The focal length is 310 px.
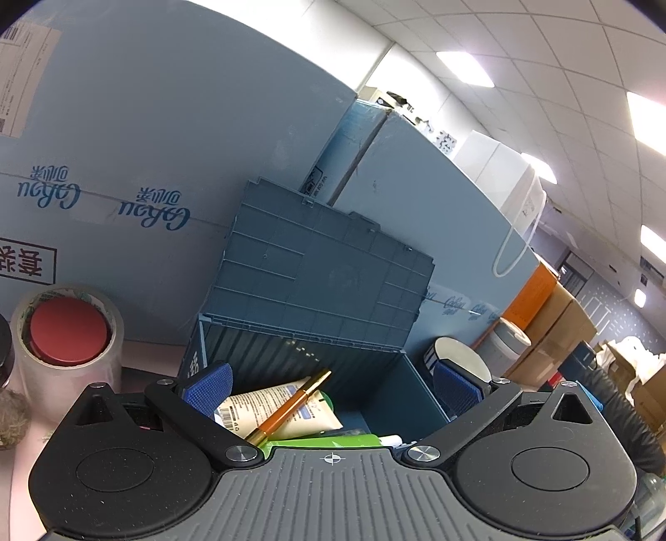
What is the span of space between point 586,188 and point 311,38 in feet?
13.512

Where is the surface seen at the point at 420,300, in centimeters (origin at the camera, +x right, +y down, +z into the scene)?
(8.7, 1.3, 30.5)

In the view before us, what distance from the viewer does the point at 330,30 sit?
9.095ft

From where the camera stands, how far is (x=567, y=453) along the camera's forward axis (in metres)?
0.049

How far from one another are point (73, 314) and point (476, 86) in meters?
4.294

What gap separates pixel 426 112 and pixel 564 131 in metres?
2.000

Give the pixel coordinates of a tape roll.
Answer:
(67, 337)

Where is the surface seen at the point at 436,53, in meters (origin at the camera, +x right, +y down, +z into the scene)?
(1.220, -2.806, 2.796)

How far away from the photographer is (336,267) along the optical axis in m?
0.241

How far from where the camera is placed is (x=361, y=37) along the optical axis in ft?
9.591

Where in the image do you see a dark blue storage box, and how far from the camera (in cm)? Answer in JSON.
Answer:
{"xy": [375, 387], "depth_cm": 32.5}

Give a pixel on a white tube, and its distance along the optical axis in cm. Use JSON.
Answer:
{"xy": [318, 419], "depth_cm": 22.9}

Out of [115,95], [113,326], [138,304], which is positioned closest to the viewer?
[115,95]

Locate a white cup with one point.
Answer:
(458, 358)

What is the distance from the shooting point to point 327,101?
7.58 inches

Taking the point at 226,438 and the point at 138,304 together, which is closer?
the point at 226,438

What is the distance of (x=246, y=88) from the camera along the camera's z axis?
0.163m

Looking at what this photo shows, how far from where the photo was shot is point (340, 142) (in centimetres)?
21.4

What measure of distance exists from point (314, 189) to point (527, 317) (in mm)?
648

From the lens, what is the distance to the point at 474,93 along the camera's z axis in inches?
127.57

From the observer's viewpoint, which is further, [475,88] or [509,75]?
[475,88]
